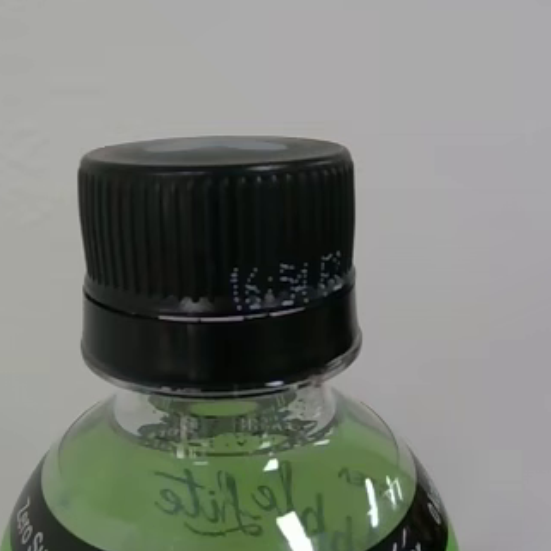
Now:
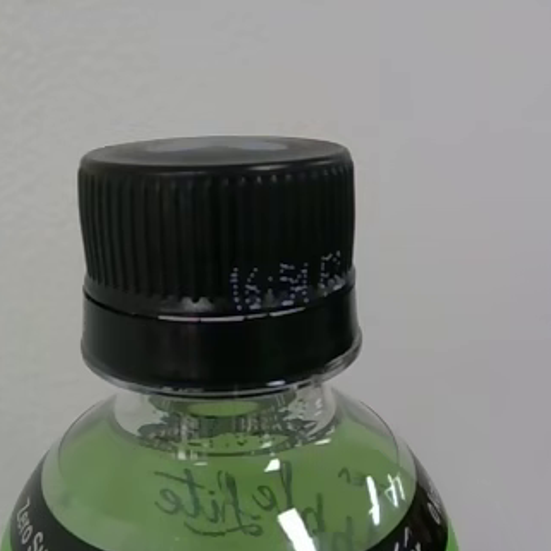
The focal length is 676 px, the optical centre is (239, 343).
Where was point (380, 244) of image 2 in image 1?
[401, 270]
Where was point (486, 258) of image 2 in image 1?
[498, 274]
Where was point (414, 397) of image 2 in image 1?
[431, 402]
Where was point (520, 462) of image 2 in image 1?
[530, 455]
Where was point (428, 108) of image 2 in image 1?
[445, 146]
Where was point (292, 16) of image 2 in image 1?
[324, 79]
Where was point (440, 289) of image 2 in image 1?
[455, 305]
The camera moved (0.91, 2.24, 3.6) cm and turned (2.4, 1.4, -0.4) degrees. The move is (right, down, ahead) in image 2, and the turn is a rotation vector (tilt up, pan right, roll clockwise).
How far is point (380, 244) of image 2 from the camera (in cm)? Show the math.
In image 1: (401, 270)
Lens distortion: small
Without the rotation = (401, 270) rotated by (-2.4, -1.4, 0.4) degrees = (383, 300)
Shift in y = 300 - 244 = 56 px
Pixels from centre = 300 - 343 = -43 px
Depth = (focal length · move down - pixels from centre · move ahead) / shift = (676 · 2.24 - (-43) · 3.6) / 56 = (1514.24 - (-154.8)) / 56 = 1669.04 / 56 = 29.8 cm
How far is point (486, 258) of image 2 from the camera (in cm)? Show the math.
In image 1: (498, 274)
Lens distortion: small
Without the rotation = (498, 274) rotated by (-2.4, -1.4, 0.4) degrees = (479, 305)
Shift in y = 305 - 258 = 47 px
Pixels from centre = 305 - 343 = -38 px
Depth = (focal length · move down - pixels from centre · move ahead) / shift = (676 · 2.24 - (-38) · 3.6) / 47 = (1514.24 - (-136.8)) / 47 = 1651.04 / 47 = 35.1 cm
